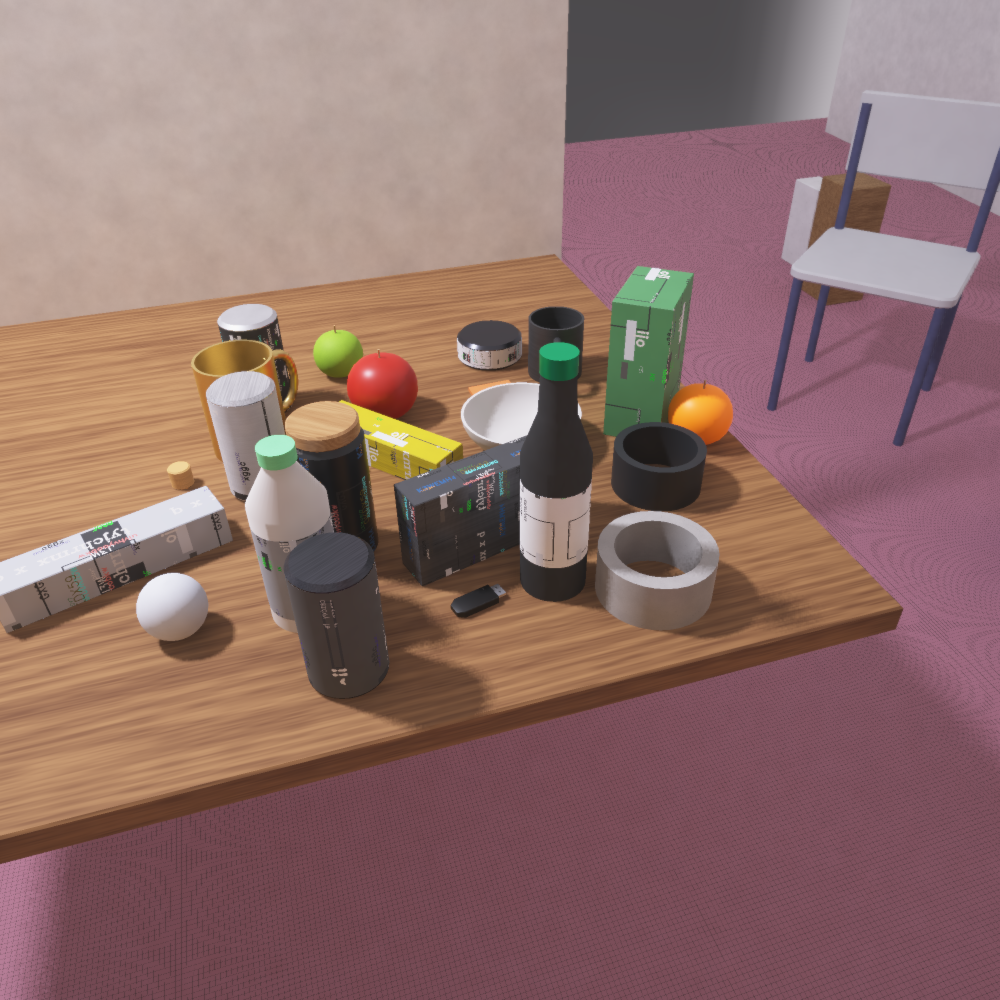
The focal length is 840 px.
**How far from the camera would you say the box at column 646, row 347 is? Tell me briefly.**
Looks like 881 millimeters.

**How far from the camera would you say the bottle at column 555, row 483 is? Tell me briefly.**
Looks like 669 millimeters.

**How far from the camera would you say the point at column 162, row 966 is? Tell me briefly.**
Looks like 1327 millimeters.

